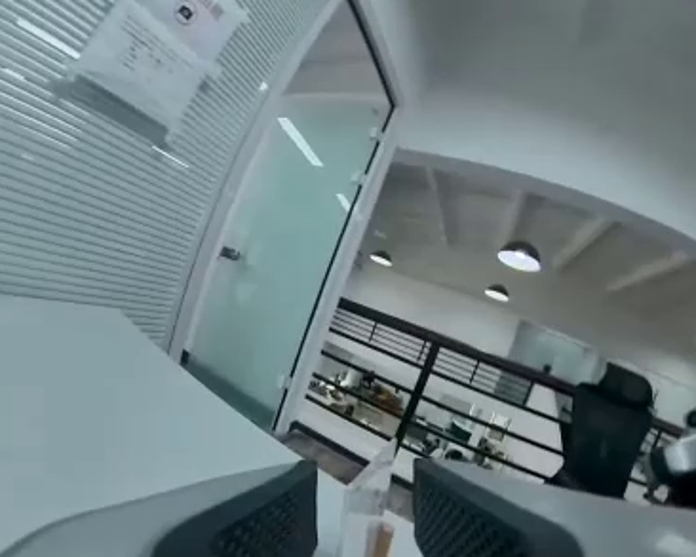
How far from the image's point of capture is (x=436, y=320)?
5598mm

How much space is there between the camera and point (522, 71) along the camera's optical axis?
180.1 centimetres

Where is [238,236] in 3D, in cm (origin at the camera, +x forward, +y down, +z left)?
(208.0, -31.6, 79.9)

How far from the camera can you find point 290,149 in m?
2.058

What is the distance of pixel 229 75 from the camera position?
2.716 ft

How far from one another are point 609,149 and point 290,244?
7.470 ft

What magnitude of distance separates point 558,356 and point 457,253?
10.023 ft

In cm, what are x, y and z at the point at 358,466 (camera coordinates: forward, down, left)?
(162.0, 121.7, -5.1)

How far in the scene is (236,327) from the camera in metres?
1.950

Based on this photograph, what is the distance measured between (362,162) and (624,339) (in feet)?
20.274

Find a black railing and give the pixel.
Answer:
(396, 392)

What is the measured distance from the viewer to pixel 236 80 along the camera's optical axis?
33.96 inches

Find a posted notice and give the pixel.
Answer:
[160, 31]

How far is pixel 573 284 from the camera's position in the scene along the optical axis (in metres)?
4.833

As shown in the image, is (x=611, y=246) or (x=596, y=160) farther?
(x=611, y=246)

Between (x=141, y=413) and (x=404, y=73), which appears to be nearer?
(x=141, y=413)

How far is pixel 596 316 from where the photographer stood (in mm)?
4521

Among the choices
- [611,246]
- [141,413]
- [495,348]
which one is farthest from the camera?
[495,348]

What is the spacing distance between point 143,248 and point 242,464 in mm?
740
